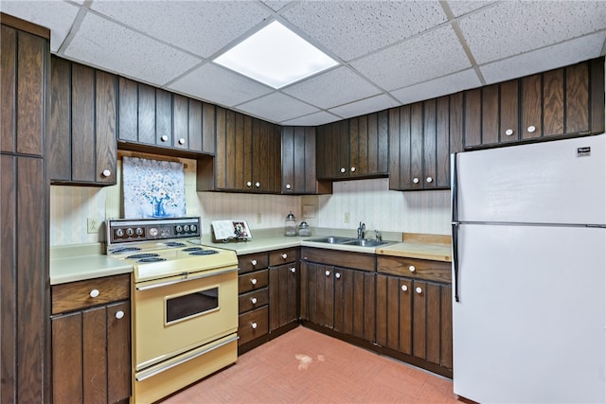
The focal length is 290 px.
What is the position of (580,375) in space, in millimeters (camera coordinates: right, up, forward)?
(1438, -897, 1503)

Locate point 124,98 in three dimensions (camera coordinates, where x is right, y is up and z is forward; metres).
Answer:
(-1.28, 0.74, 2.09)

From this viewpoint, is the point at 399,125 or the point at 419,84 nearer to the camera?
the point at 419,84

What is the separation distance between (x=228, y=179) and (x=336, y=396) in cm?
196

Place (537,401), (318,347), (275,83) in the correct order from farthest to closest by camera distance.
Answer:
(318,347)
(275,83)
(537,401)

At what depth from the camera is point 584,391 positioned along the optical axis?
150 cm

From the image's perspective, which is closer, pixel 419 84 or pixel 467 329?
pixel 467 329

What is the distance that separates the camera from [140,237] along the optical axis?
2.37m

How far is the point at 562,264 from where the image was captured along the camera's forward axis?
5.06ft

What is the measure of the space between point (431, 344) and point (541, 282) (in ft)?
2.99

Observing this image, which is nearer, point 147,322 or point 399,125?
point 147,322

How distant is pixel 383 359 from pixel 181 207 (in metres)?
2.20

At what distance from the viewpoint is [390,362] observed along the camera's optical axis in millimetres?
2348

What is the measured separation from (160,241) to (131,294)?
2.48ft

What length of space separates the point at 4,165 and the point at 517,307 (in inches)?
110

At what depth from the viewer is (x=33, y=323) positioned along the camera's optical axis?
146 cm

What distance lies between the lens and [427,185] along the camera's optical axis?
2.52 metres

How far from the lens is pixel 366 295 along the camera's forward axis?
2.52 meters

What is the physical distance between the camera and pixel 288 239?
3119 mm

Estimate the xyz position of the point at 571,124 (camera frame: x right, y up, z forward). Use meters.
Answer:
(1.74, 0.50, 1.89)

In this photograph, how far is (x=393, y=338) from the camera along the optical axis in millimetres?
2361

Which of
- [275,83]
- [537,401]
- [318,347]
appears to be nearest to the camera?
[537,401]

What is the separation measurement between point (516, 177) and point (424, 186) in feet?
2.87
